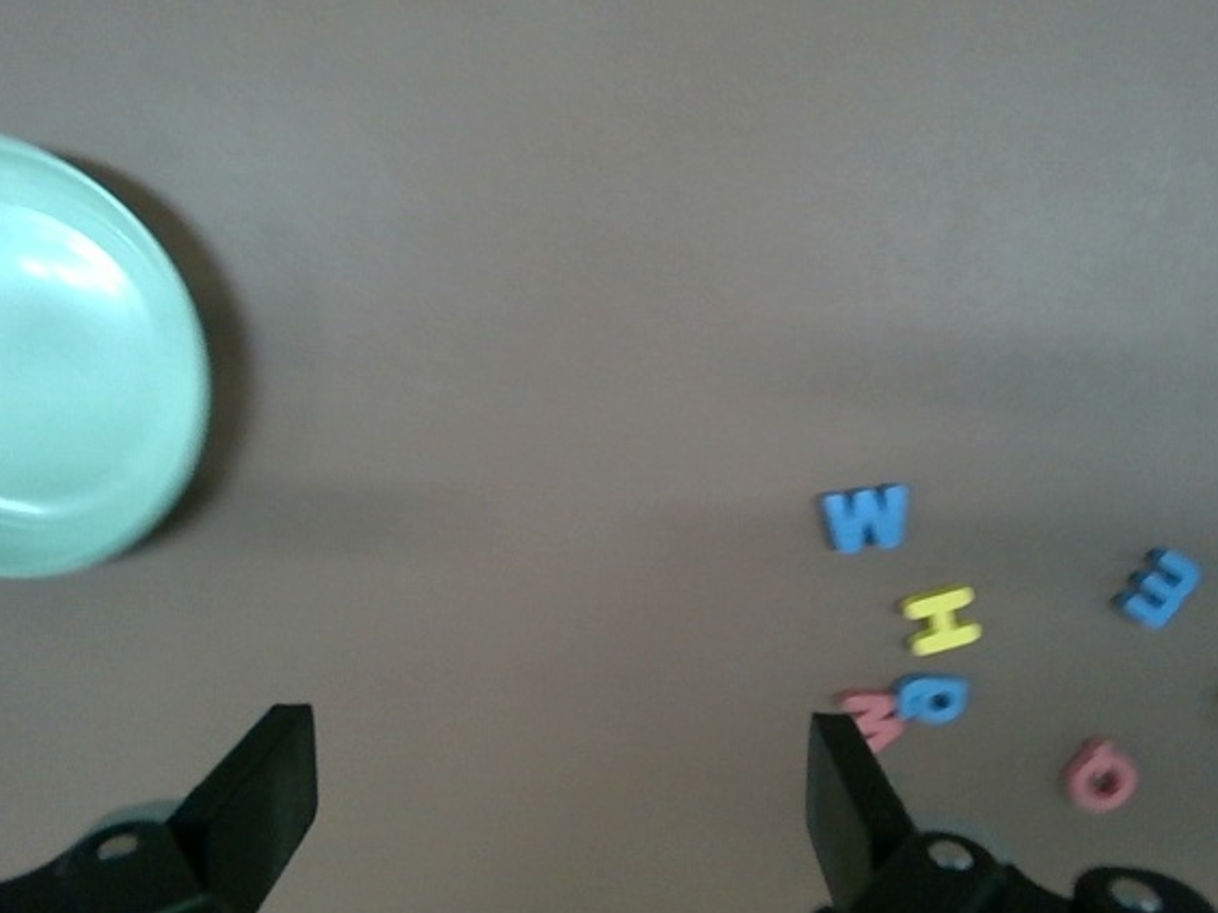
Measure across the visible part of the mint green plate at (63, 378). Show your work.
Actual size ≈ 18.6 cm
Edge pixels: (63, 162), (63, 570)
Apparent size = 570 - 162 = 408 px
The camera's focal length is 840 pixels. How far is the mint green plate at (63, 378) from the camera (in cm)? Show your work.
Distance from the camera = focal length · actual size / apparent size = 840 · 18.6 / 408 = 38.3 cm
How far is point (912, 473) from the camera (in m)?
0.413
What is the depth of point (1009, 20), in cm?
37.4
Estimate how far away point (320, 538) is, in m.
0.415
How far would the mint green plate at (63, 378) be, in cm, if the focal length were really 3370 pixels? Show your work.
Distance from the camera = focal length · actual size / apparent size = 3370 · 18.6 / 408 = 153.6 cm
